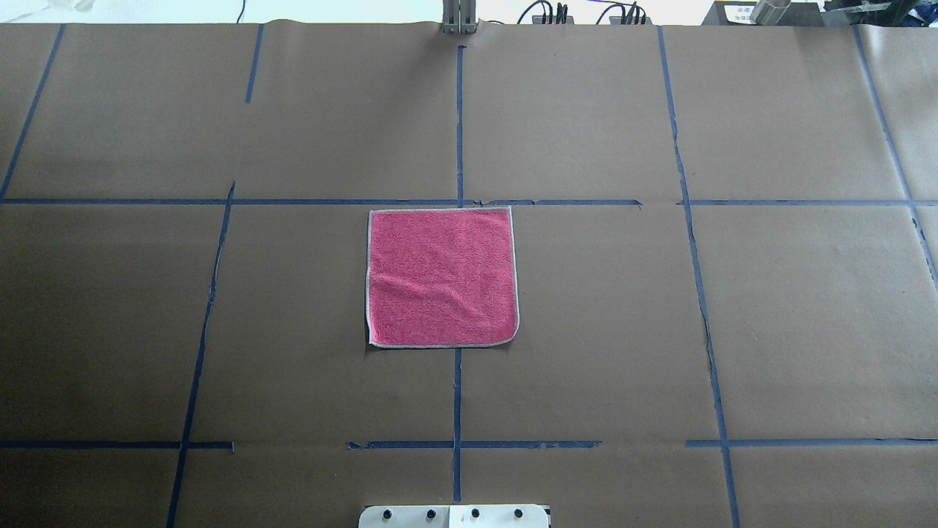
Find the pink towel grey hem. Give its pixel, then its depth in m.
(437, 278), 0.846 m
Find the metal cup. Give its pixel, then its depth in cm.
(765, 12), 107.5 cm
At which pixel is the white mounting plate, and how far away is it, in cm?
(500, 516), 71.0 cm
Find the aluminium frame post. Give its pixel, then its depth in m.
(459, 17), 0.990 m
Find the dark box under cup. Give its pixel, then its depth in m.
(756, 12), 1.087 m
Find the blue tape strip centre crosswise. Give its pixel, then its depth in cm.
(209, 202), 89.5 cm
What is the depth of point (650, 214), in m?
0.893
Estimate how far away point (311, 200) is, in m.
0.898
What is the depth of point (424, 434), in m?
0.759
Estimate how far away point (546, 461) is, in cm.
75.1
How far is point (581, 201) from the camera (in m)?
0.900
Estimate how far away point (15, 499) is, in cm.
72.1
